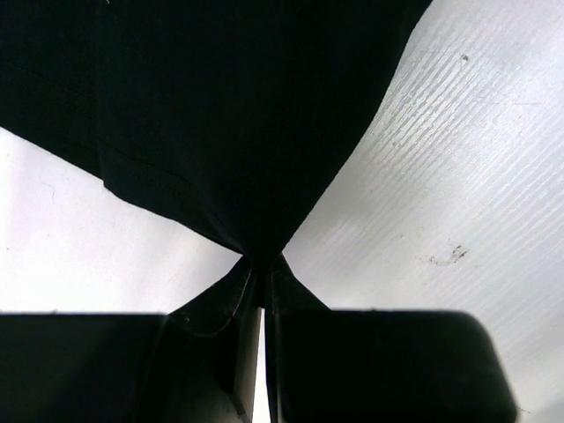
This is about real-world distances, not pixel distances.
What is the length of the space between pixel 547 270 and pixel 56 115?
23.6 centimetres

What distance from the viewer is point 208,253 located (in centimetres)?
18.0

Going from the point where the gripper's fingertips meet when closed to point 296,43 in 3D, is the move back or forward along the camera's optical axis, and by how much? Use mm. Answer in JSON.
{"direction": "back", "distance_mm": 23}

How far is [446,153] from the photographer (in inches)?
5.48

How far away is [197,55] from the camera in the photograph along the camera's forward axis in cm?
13.5

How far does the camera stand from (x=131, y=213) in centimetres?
17.6

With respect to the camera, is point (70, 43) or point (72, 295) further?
point (72, 295)

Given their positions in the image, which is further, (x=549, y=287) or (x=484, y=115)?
(x=549, y=287)

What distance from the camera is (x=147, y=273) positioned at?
19.2 cm

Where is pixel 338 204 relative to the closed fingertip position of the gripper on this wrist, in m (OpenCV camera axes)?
(0.033, -0.022, 0.007)

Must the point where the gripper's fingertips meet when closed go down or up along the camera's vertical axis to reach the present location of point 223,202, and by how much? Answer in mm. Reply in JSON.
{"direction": "up", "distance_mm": 24}

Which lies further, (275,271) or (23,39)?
(23,39)

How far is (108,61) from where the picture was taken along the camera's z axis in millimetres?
141

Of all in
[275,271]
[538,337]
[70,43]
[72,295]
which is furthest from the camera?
[72,295]

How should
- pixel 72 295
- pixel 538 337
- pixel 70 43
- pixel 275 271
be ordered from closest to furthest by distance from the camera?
pixel 275 271 → pixel 70 43 → pixel 538 337 → pixel 72 295

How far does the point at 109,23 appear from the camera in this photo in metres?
0.13

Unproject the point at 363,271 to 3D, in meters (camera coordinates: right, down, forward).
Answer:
(0.042, 0.027, 0.170)

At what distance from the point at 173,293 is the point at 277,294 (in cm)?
12.2

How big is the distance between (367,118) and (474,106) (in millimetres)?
40

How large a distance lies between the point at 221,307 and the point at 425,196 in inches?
4.16

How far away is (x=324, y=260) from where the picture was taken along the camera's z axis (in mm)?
170

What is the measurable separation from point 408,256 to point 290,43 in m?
0.11

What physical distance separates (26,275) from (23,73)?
12.2 cm

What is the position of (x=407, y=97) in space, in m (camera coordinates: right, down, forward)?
(0.050, -0.046, 0.132)

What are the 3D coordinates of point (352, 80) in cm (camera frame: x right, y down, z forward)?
(2.8, -5.1, 12.9)

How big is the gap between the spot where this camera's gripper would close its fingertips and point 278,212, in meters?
0.02

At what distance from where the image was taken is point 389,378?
3.0 centimetres
